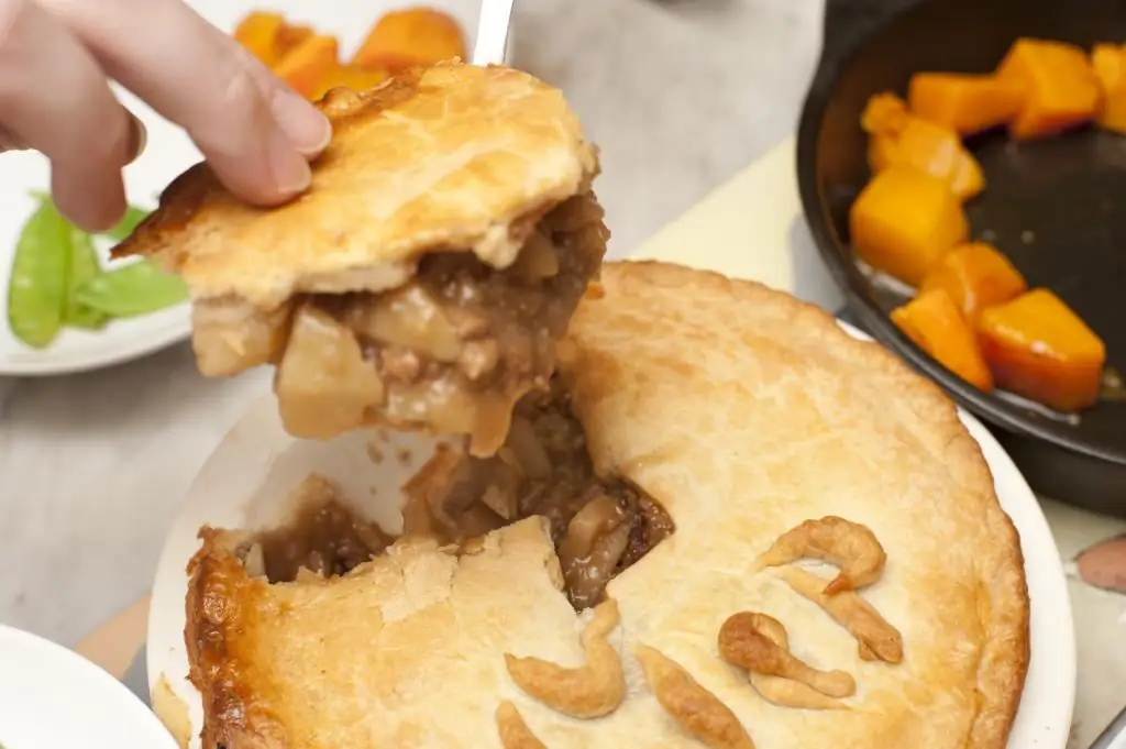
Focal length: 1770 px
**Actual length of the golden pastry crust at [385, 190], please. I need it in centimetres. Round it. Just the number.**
12

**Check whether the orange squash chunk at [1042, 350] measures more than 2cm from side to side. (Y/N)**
Y.

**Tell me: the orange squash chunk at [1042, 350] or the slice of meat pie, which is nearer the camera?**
slice of meat pie

